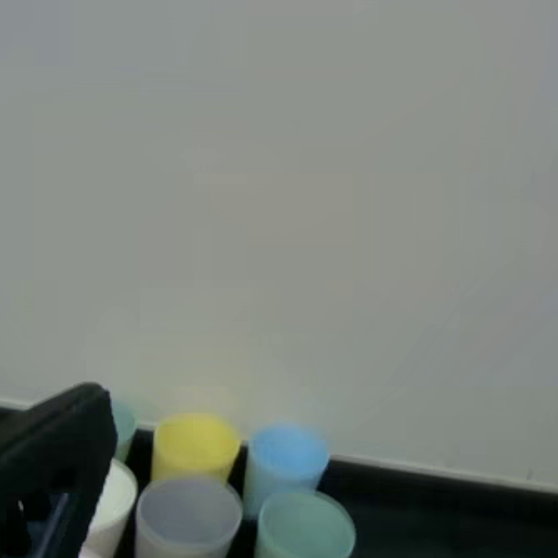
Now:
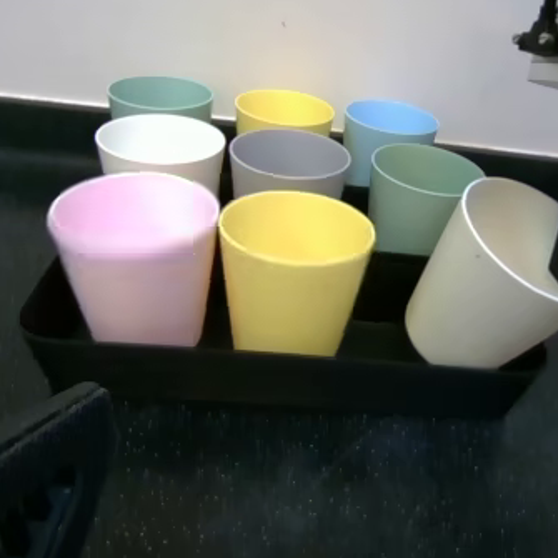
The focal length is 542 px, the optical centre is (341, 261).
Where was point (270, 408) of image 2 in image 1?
out of view
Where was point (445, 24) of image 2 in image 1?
[342, 373]
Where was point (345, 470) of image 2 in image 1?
out of view
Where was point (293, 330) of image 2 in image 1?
out of view
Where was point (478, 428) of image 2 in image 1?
out of view
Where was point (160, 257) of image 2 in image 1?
out of view
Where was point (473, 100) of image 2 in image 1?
[364, 429]
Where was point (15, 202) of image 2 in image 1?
out of view
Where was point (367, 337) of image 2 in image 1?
out of view
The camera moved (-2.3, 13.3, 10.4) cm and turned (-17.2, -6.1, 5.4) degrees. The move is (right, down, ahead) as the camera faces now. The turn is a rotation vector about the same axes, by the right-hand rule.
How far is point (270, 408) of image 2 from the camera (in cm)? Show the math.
Match in image 1: out of view, so can't triangulate
Estimated depth ~ 27.8 cm
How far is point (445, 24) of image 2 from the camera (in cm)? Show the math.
Match in image 1: (342, 373)
Lens distortion: small
With the camera's turn undone = (342, 373) rotated by (17.2, 6.1, -5.4) degrees = (403, 206)
Disparity in y = 206 - 24 = 182 px
Pixels from centre = 206 - 261 = -55 px
Depth = (focal length * move down - pixels from centre * move ahead) / disparity = (542 * 13.3 - (-55) * 10.4) / 182 = (7208.6 - (-572)) / 182 = 7780.6 / 182 = 42.8 cm
